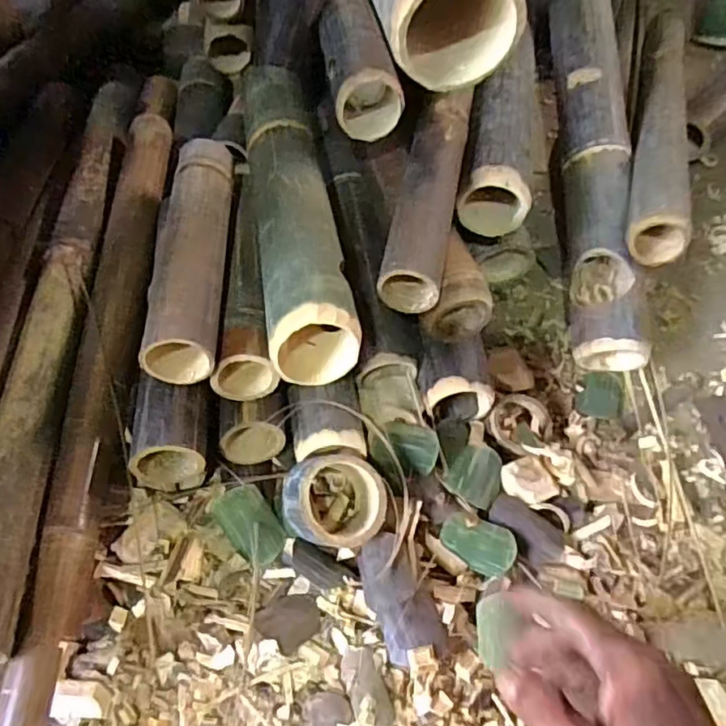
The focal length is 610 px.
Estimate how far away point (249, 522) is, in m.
0.50
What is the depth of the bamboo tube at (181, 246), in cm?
53.9
